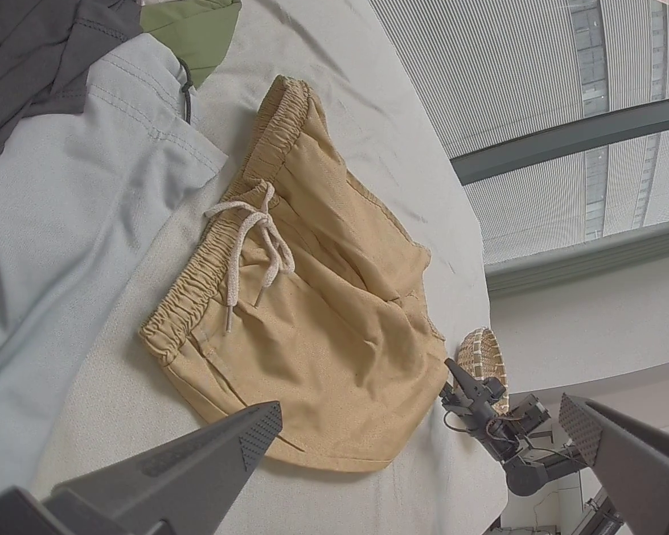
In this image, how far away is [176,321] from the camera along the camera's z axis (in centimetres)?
19.4

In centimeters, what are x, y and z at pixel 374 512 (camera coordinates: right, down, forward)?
(3.2, 31.0, 30.9)

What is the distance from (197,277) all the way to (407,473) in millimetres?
403

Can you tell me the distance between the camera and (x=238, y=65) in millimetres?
295

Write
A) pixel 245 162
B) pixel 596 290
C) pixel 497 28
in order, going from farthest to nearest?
pixel 596 290 > pixel 497 28 > pixel 245 162

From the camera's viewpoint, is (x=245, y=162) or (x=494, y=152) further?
(x=494, y=152)

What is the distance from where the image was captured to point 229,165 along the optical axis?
10.71 inches

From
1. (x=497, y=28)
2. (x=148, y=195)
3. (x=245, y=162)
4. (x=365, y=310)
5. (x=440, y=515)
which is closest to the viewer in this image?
(x=148, y=195)

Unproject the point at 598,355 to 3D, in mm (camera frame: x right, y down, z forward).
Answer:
(1622, 594, 1333)

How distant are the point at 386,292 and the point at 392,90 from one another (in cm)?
62.9

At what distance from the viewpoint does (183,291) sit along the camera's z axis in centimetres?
20.5

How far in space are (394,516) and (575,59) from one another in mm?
1615

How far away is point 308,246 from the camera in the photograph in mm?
310

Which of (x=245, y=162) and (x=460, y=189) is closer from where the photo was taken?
(x=245, y=162)

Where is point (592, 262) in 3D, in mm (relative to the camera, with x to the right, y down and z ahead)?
(1683, -20, 1464)

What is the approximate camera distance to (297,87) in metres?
0.27

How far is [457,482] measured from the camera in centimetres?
50.7

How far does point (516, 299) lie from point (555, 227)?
0.62 m

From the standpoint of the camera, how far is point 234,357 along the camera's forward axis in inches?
8.98

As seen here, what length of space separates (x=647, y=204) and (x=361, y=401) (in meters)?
2.12

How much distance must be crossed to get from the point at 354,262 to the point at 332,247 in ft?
0.11

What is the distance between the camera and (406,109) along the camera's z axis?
80.6 centimetres

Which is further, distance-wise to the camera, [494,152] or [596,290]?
[596,290]
